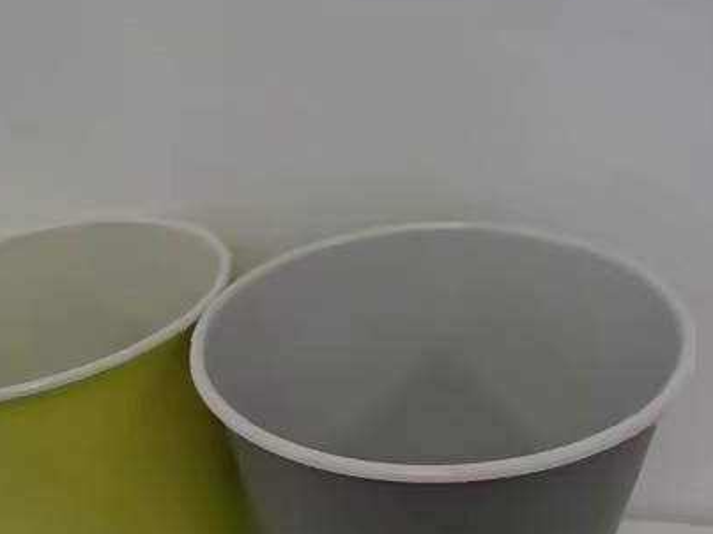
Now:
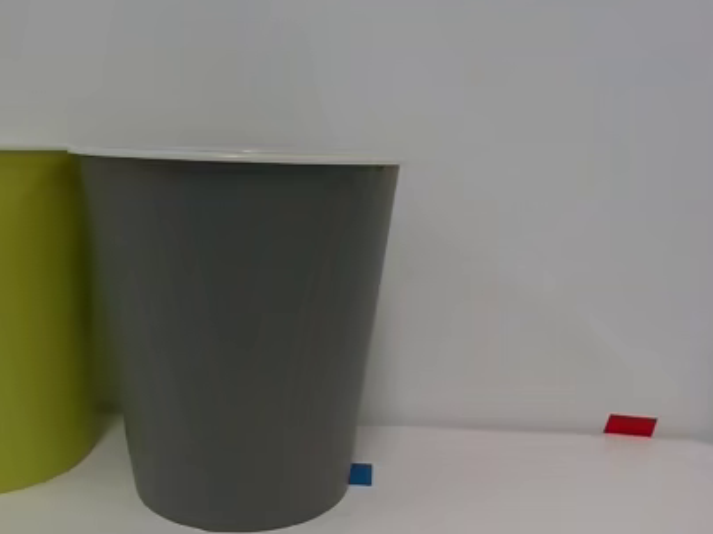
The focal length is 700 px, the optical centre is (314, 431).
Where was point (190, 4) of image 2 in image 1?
[340, 19]
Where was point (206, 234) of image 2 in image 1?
out of view
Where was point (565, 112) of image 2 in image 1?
out of view
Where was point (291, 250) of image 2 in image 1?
out of view
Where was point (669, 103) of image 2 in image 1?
out of view
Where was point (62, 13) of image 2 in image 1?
[163, 52]
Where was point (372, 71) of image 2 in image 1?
[623, 89]
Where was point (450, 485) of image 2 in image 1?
out of view
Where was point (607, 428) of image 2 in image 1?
out of view
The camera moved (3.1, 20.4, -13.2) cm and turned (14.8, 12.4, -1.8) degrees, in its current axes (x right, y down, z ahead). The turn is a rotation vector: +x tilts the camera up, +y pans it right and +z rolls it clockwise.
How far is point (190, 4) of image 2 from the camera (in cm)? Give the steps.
Match in image 1: (340, 19)
Lens distortion: too large to triangulate
Depth by eye ≈ 50.6 cm
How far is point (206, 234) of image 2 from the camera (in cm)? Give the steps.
Match in image 1: out of view, so can't triangulate
Depth by eye ≈ 36.3 cm
